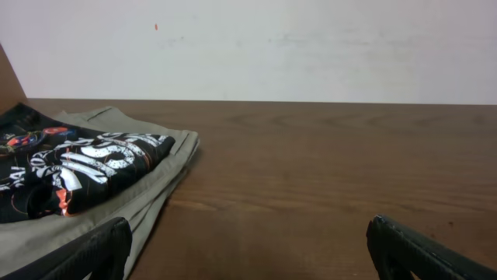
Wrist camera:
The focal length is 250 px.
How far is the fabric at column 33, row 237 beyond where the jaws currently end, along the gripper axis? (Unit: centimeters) 8.3
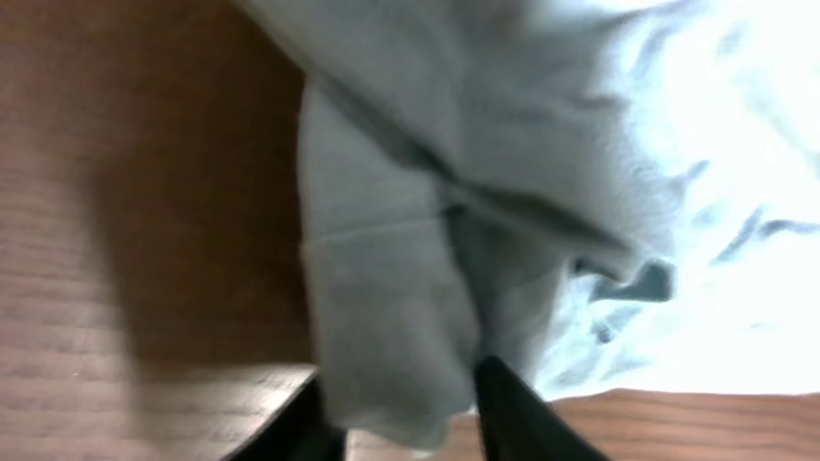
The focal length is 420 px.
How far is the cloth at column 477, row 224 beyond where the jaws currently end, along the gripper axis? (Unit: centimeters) 1.9
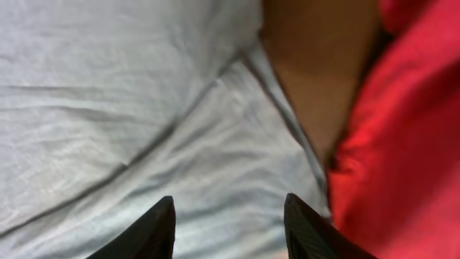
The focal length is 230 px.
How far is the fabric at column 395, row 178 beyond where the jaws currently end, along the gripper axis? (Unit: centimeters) 4.8
